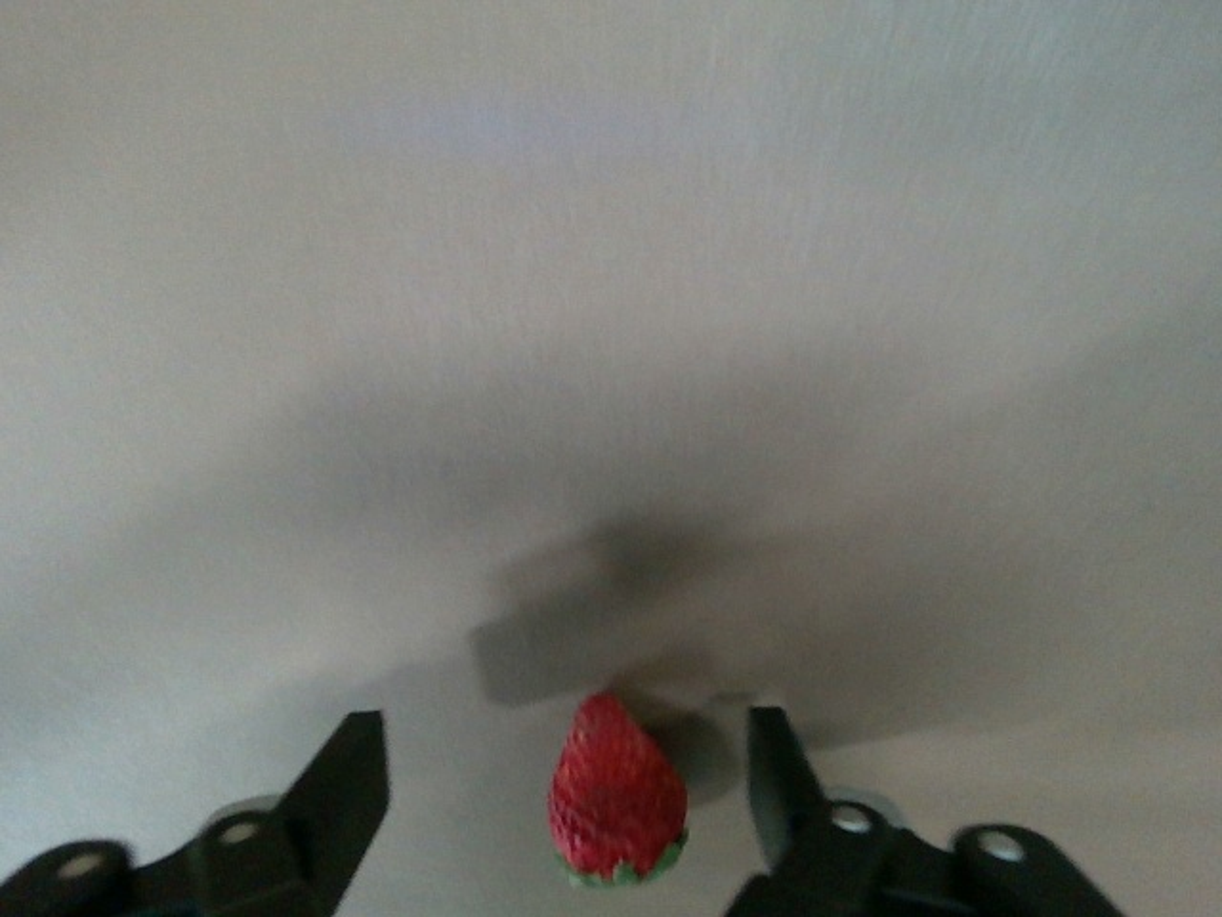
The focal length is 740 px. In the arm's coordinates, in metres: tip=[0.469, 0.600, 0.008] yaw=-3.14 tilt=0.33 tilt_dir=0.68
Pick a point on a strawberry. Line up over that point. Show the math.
Strawberry: pixel (617, 791)
Spot straight below the gripper: (567, 730)
Gap right in the picture ≈ 0.017 m
Gap up in the picture ≈ 0.006 m (as if seen from straight overhead; perspective puts the point's pixel below the landing spot)
Picture right, in the arm's axes = (cos(yaw), sin(yaw)) = (cos(-3.14), sin(-3.14)) = (-1.000, -0.002)
Picture up, in the arm's axes = (-sin(yaw), cos(yaw)) = (0.002, -1.000)
Move = gap right · picture right + gap up · picture up = 0.017 · (-1.000, -0.002) + 0.006 · (0.002, -1.000) = (-0.017, -0.006) m
New position = tip + move = (0.469, 0.600) + (-0.017, -0.006) = (0.452, 0.594) m
Length of the move = √((-0.017)² + (-0.006)²) = 0.018 m
Lined up already (within 0.02 m)? 0.018 < 0.02, so yes
